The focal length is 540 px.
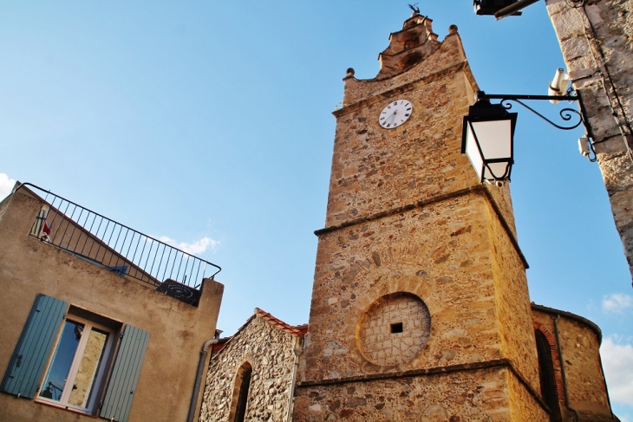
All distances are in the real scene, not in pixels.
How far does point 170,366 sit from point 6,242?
2638mm

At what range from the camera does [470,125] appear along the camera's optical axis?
161 inches

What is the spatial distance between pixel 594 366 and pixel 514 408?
550cm

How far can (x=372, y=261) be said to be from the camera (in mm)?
9688

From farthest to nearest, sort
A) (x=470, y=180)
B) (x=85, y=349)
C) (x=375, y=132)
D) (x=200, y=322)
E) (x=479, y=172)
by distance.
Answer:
(x=375, y=132)
(x=470, y=180)
(x=200, y=322)
(x=85, y=349)
(x=479, y=172)

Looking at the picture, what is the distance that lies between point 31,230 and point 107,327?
1.57 m

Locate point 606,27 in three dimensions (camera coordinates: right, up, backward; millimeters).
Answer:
(2488, 1577, -4594)

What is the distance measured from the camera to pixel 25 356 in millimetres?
6078

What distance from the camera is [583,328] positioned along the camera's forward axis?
476 inches

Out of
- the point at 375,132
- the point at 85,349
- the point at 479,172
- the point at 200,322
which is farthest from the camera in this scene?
the point at 375,132

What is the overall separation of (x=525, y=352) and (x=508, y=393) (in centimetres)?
209

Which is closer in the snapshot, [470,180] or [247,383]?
[470,180]

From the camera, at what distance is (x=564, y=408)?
35.1 ft

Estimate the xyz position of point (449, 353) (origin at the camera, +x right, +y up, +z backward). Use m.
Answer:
(1.97, -2.12, -7.93)

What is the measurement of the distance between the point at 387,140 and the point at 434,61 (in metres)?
2.27

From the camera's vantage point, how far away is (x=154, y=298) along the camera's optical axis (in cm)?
758

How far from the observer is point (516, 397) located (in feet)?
24.8

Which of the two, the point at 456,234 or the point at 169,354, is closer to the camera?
the point at 169,354

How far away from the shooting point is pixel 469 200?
30.2 feet

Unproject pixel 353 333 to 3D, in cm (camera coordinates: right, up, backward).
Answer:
(62, -207, -907)

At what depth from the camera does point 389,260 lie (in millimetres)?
9484

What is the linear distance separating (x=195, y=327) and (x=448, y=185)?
5058mm
